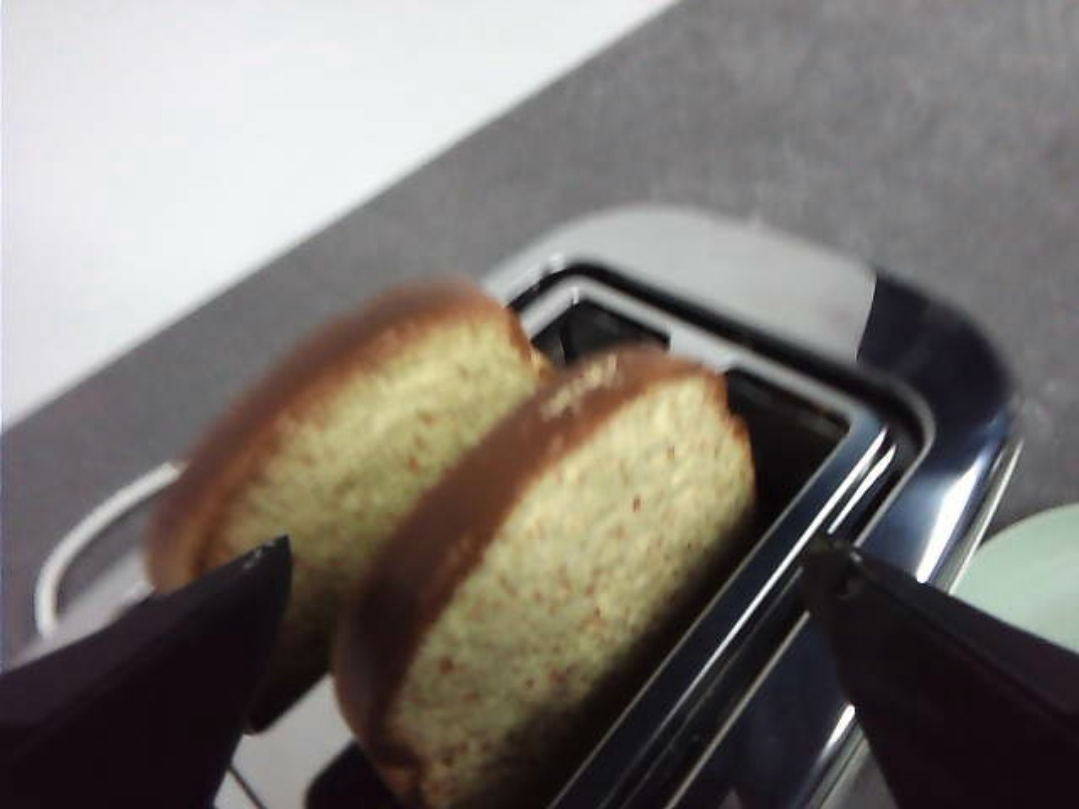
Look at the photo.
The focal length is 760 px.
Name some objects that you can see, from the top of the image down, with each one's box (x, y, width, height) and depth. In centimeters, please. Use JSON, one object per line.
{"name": "silver black toaster", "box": [217, 206, 803, 603], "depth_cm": 19.1}
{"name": "bread slice", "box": [148, 280, 400, 445], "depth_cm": 17.3}
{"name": "bread slice", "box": [334, 349, 420, 460], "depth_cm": 14.4}
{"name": "light green plate", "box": [954, 504, 125, 148], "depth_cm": 33.6}

